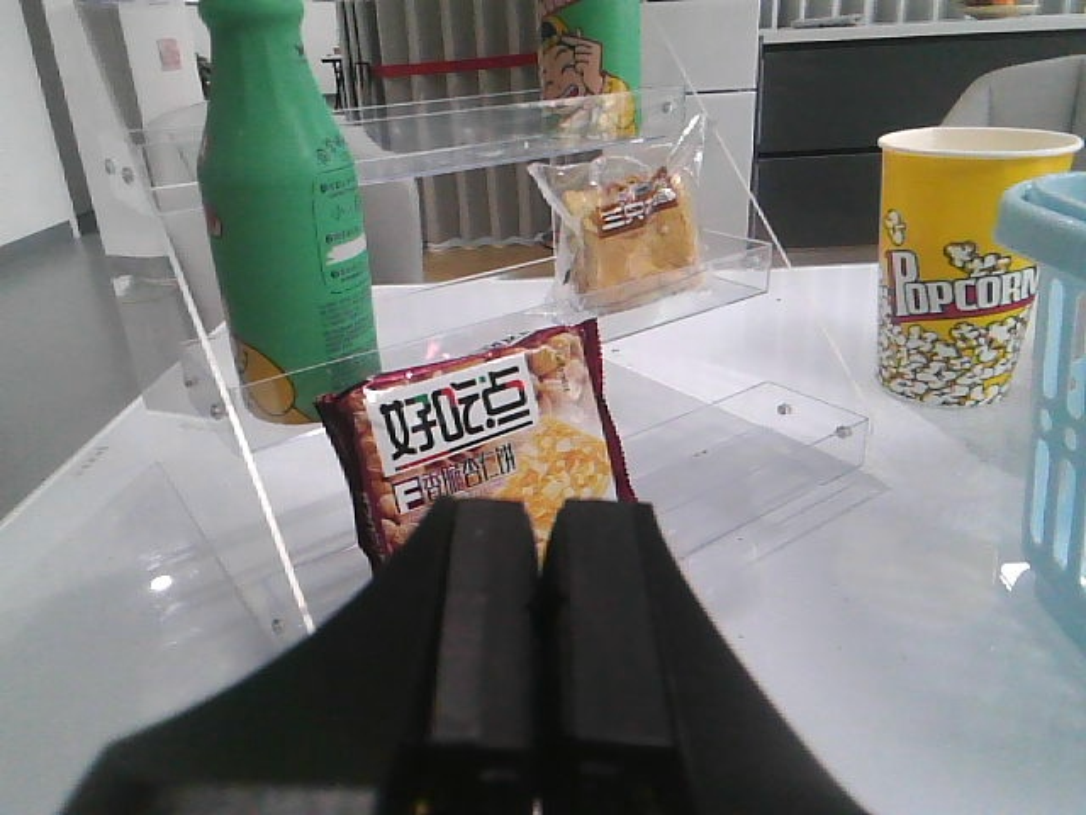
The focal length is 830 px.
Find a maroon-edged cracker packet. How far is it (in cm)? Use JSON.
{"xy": [484, 433], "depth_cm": 36.9}
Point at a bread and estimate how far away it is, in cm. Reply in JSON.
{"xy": [628, 230], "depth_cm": 46.7}
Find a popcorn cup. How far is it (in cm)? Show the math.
Pixel: (959, 262)
Edges: (977, 405), (980, 128)
Size in pixels = sqrt((980 - 977)**2 + (405 - 128)**2) = 277 px
Physical size ~ 19.4 cm
Depth = focal length * physical size / size in pixels = 830 * 19.4 / 277 = 58.1 cm
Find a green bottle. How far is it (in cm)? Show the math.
Pixel: (280, 204)
Edges: (207, 220), (361, 191)
Size in pixels = sqrt((361 - 207)**2 + (220 - 191)**2) = 157 px
Physical size ~ 6.4 cm
Depth = focal length * physical size / size in pixels = 830 * 6.4 / 157 = 33.8 cm
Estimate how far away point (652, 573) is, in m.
0.096
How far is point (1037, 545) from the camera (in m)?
0.390
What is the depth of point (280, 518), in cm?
49.7
